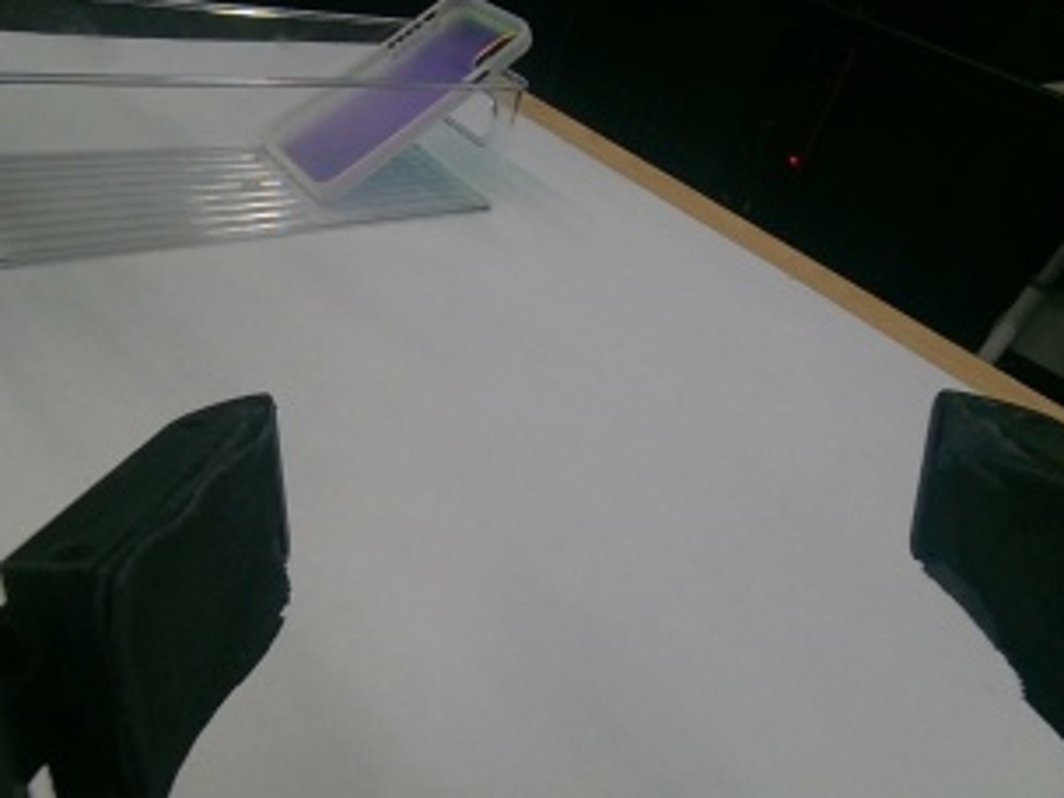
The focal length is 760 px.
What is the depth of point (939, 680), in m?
0.239
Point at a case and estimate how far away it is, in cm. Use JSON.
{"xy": [145, 148], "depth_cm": 38.2}
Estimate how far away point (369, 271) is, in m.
0.349
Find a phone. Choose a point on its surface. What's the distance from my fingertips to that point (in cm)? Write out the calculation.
Where the fingertips would meet: at (593, 439), depth: about 11.2 cm
Phone: at (337, 138), depth: about 38.9 cm
Forward = object depth - fingertip depth = 38.9 - 11.2 = 27.7 cm
Right of the fingertips: about -10.9 cm
Down from the fingertips: about -13.4 cm
Total distance = sqrt(forward^2 + right^2 + down^2) = sqrt(27.7^2 + (-10.9)^2 + (-13.4)^2) = 32.6 cm
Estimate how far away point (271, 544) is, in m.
0.083
